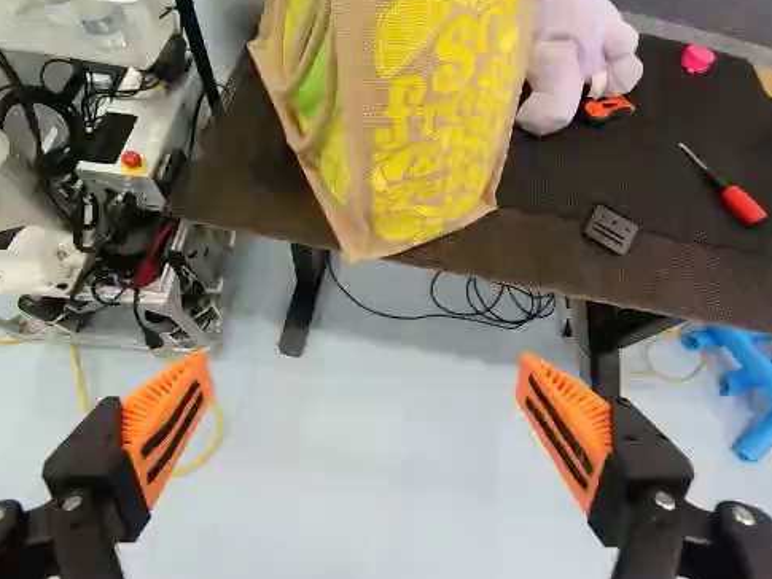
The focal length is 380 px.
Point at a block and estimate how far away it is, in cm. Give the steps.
Location: (612, 228)
Edge pixels: (590, 218), (631, 242)
Apparent size = √((631 - 590)² + (242 - 218)²) = 48 px
Actual size ≈ 6.0 cm
Depth = focal length · actual size / apparent size = 380 · 6.0 / 48 = 47.5 cm
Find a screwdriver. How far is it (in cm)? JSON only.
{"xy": [740, 201], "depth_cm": 52.5}
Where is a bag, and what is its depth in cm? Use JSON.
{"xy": [436, 94], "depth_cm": 29.2}
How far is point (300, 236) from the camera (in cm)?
46.7
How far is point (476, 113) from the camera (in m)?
0.333
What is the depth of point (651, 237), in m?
0.507
